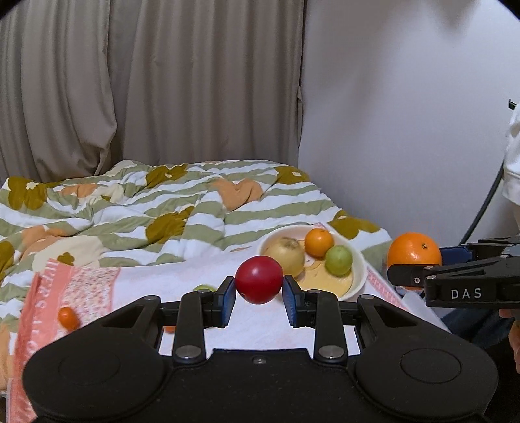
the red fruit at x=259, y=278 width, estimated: 3.1 cm
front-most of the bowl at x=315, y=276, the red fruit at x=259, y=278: The red fruit
